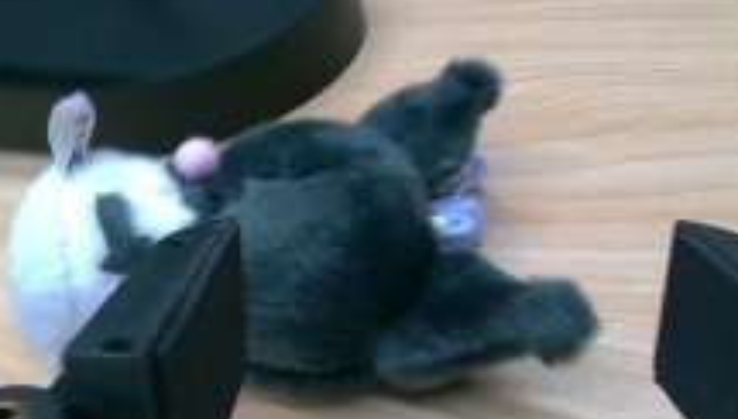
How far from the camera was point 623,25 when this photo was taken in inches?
11.13

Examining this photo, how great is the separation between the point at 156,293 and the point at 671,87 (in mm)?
213

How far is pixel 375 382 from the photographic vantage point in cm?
17.5

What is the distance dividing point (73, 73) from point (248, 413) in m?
0.22

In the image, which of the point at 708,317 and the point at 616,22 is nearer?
the point at 708,317

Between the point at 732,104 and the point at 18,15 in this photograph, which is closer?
the point at 732,104

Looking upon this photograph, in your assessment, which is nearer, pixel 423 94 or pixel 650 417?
pixel 650 417

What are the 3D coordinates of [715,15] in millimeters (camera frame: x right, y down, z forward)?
(129, -72, 276)

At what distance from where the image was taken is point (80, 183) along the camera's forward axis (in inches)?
6.59

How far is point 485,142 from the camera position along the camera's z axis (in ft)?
0.79

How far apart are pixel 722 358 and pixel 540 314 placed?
54mm

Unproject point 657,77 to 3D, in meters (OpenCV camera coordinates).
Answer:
(0.098, -0.045, 0.252)

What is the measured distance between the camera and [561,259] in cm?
19.5

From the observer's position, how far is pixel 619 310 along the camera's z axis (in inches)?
7.02

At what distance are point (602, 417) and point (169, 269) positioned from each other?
10.8 centimetres

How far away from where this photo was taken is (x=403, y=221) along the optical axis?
0.502 feet

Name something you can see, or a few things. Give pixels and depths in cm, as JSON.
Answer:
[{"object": "small black-and-white plush toy", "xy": [327, 238], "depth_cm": 15.0}]

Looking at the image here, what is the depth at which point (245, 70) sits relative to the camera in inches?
10.18
